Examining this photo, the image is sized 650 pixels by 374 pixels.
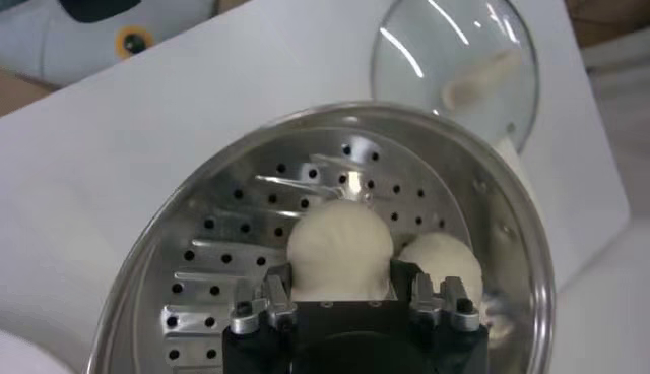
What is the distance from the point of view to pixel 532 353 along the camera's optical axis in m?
0.256

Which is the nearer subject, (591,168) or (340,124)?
(340,124)

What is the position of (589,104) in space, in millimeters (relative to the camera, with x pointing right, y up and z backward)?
(442, 150, -558)

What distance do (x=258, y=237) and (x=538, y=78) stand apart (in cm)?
50.9

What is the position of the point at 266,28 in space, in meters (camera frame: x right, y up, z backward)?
(-0.070, 0.189, -0.383)

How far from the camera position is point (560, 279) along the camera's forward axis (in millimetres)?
565

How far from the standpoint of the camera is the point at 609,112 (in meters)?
1.023

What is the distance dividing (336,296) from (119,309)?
0.118m

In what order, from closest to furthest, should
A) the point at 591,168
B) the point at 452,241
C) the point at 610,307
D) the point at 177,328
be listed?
the point at 177,328 < the point at 452,241 < the point at 610,307 < the point at 591,168

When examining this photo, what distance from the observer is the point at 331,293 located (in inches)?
8.32

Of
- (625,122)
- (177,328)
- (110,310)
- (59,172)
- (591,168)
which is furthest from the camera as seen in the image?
(625,122)

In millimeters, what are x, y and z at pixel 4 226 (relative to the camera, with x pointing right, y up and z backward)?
(-303, -31, -311)

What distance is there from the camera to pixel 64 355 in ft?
1.087

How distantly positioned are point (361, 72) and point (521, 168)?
11.75 inches

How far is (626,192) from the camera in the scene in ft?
2.272

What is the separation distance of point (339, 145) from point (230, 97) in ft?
0.586

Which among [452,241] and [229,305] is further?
[452,241]

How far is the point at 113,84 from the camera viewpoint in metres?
0.335

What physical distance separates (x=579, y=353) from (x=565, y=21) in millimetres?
504

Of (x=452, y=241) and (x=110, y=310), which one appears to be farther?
(x=452, y=241)

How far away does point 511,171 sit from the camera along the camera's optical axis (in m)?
0.227

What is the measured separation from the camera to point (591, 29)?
4.778 feet

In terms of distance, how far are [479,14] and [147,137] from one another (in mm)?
468
